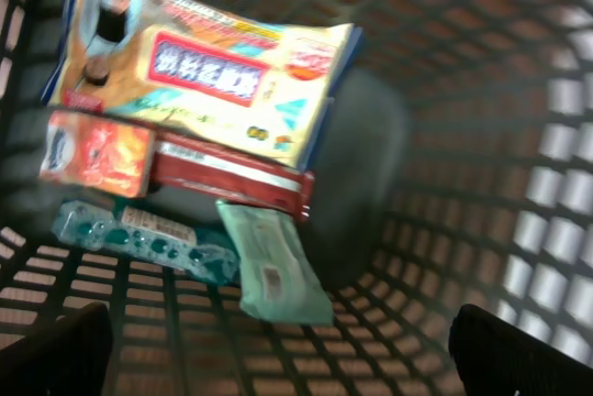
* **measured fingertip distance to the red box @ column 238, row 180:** 246 millimeters
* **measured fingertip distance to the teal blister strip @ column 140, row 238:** 214 millimeters
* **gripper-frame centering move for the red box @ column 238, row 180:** left 37 millimeters; down 60 millimeters
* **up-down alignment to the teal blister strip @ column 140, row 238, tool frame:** down 79 millimeters
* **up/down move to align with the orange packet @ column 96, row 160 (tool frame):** down 23 millimeters
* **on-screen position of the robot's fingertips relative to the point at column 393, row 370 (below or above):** above
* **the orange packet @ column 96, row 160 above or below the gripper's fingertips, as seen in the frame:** above
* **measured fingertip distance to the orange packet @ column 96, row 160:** 241 millimeters
